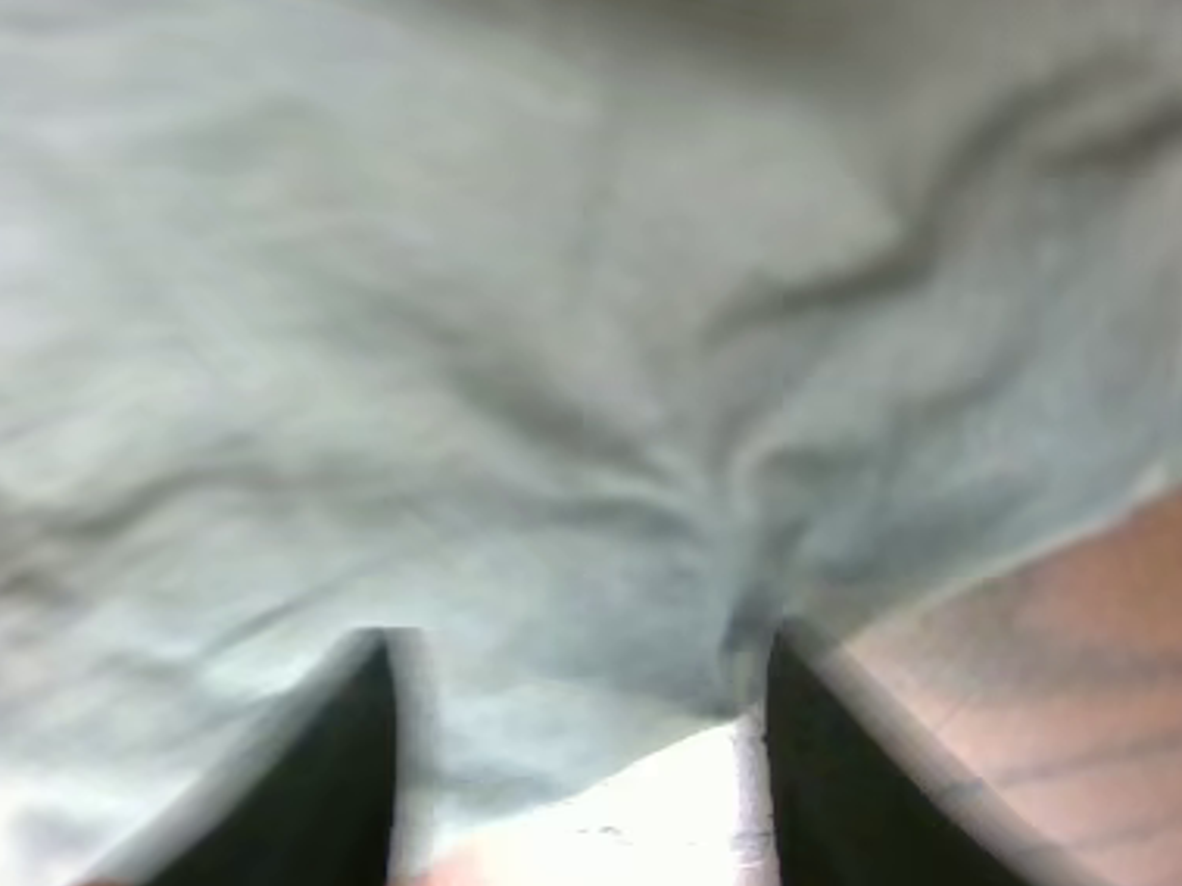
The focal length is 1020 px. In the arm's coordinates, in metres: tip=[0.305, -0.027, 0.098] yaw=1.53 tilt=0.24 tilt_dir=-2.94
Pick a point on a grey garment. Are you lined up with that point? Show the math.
Grey garment: pixel (553, 219)
Going straight down, the gripper lands at: (609, 405)
Offset right in the picture ~ -0.011 m
Offset up in the picture ~ 0.037 m
Picture right, in the arm's axes = (cos(yaw), sin(yaw)) = (cos(1.53), sin(1.53)) = (0.041, 0.999)
Picture up, in the arm's axes = (-sin(yaw), cos(yaw)) = (-0.999, 0.041)
Move = offset right * picture right + offset up * picture up = -0.011 * (0.041, 0.999) + 0.037 * (-0.999, 0.041) = (-0.037, -0.009) m
Goal = tip + move = (0.305, -0.027) + (-0.037, -0.009) = (0.268, -0.036) m
Distance to move = sqrt((-0.037)**2 + (-0.009)**2) = 0.038 m
Lined up (within 0.02 m)? 0.038 >= 0.02, so no
